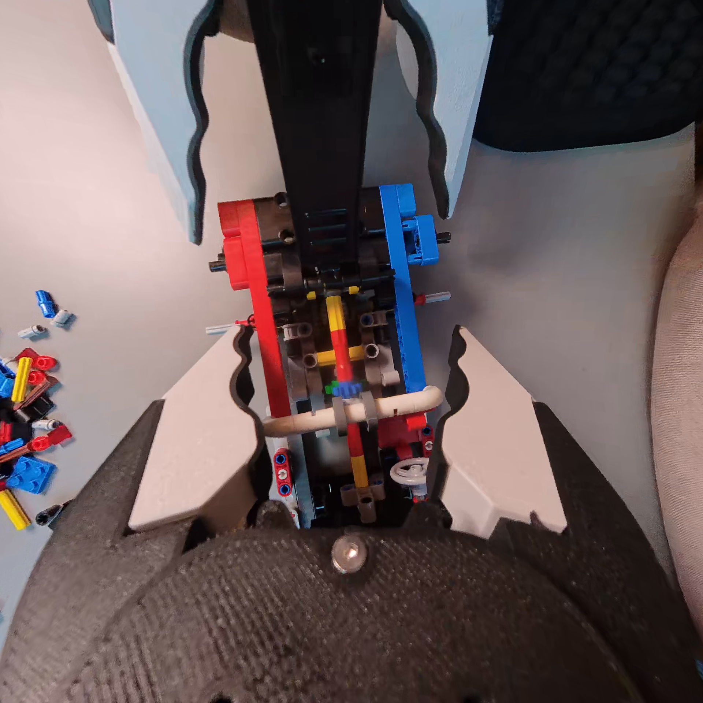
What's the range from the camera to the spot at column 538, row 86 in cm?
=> 17.3 centimetres
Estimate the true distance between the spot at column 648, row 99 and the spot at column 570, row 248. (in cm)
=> 9.4 centimetres
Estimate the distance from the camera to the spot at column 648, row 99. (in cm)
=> 17.9 centimetres
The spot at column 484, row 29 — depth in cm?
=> 9.7 centimetres
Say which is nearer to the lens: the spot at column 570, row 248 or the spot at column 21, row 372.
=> the spot at column 21, row 372
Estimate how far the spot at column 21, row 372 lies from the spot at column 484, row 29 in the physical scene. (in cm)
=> 25.5 centimetres
